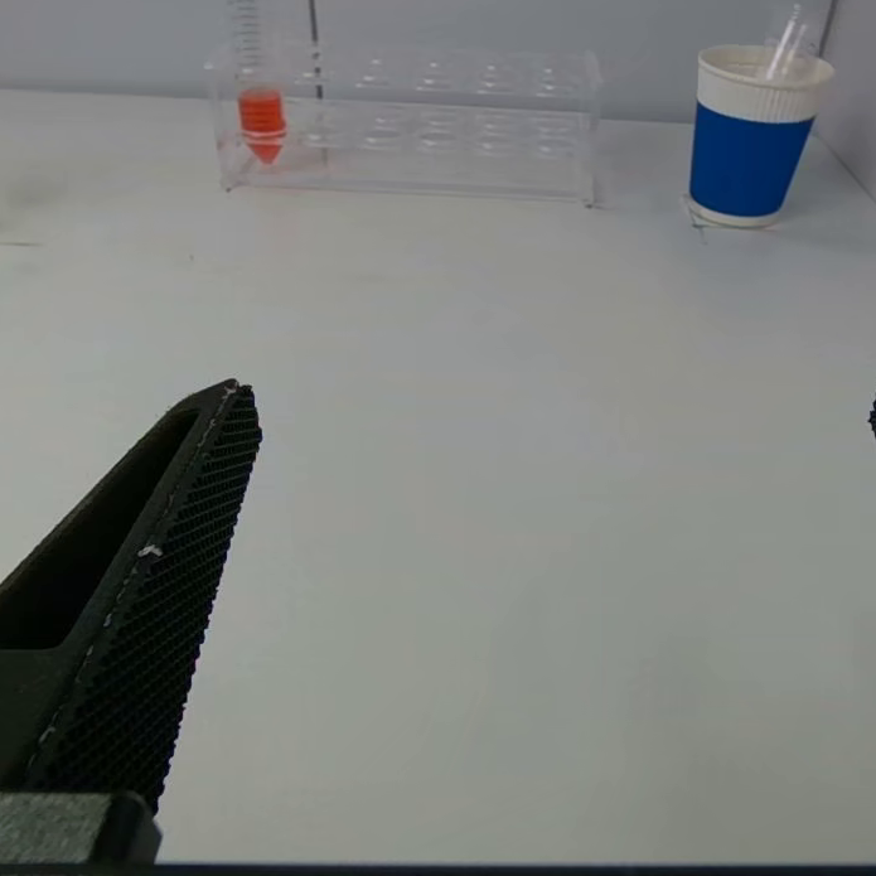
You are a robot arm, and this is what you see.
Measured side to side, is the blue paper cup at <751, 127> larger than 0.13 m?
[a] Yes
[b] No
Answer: [b]
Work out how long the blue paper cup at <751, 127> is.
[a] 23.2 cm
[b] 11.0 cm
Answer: [b]
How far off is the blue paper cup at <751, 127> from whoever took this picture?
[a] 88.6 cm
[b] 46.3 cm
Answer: [b]
